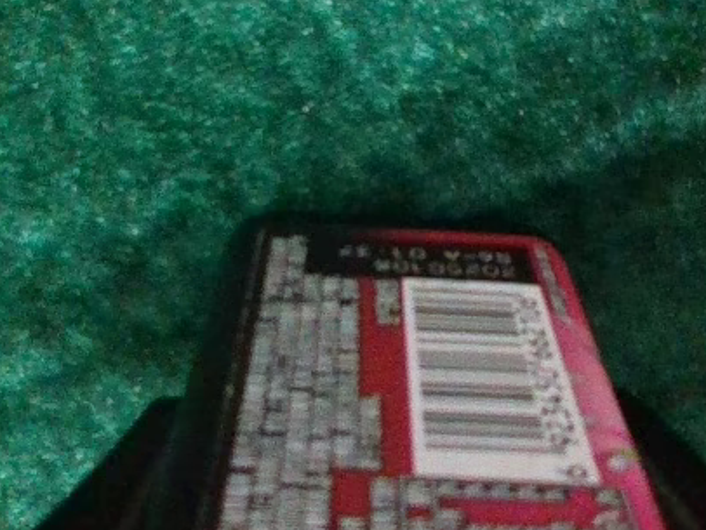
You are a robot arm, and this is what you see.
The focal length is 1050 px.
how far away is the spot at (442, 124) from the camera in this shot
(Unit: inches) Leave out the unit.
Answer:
5.0
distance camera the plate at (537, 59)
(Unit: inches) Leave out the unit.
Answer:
Not visible.
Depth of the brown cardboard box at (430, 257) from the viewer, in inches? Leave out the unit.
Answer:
Not in frame.
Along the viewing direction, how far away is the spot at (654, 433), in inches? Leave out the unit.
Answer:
4.1
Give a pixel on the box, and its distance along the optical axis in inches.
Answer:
(430, 449), 3.7 inches
